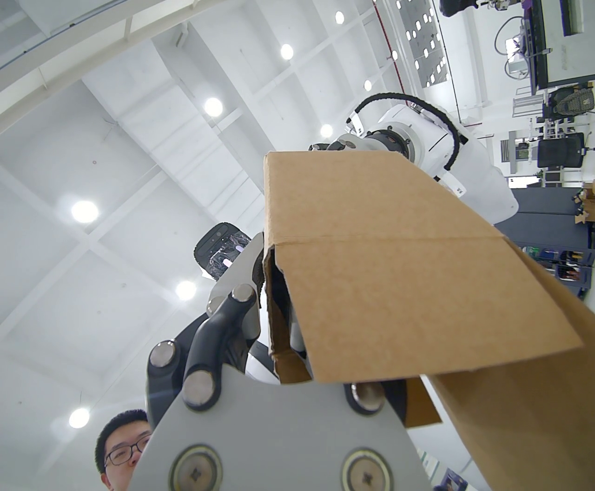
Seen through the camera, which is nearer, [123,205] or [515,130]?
[123,205]

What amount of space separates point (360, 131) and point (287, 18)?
17.065ft

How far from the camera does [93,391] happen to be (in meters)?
2.841

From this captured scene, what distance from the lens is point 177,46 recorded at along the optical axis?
3.151 meters

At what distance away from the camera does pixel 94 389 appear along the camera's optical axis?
284.9 centimetres

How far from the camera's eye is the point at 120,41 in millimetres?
2523

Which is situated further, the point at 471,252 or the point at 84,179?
the point at 84,179

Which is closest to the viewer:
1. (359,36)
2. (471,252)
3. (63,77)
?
(471,252)

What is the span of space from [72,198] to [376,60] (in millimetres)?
6159

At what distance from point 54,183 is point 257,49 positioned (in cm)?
351.4

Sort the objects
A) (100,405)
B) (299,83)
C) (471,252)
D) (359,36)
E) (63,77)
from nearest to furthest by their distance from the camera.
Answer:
(471,252) < (63,77) < (100,405) < (299,83) < (359,36)

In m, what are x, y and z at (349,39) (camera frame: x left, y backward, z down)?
(-1.269, -4.508, -4.233)

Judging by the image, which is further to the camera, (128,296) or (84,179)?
(128,296)

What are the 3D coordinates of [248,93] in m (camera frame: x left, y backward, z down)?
(0.646, -3.441, -2.266)

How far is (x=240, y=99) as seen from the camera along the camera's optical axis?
3.407 m

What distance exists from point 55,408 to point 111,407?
2.213 ft

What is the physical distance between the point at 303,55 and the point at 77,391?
20.994 ft

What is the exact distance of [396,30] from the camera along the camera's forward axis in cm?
444.8

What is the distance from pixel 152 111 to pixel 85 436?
4.485 metres

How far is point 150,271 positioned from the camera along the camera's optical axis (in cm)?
299.0

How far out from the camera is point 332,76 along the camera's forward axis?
4.403 m

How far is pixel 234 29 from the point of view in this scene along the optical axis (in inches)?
131.81

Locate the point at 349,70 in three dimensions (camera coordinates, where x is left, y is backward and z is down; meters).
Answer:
(-1.275, -4.588, -3.569)
